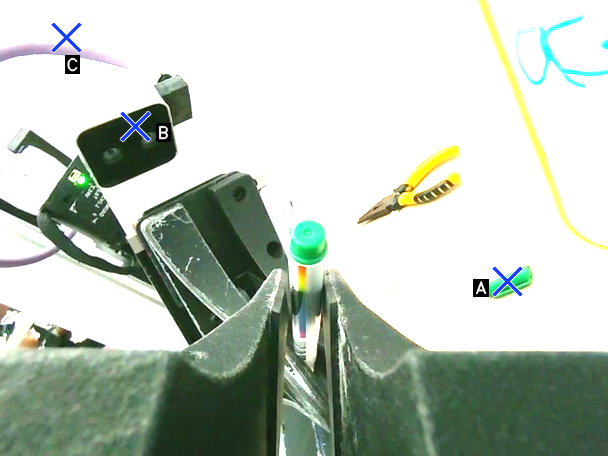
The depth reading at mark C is 608 millimetres.
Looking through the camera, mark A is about 331 millimetres away.
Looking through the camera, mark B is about 182 millimetres away.
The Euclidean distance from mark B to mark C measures 559 millimetres.
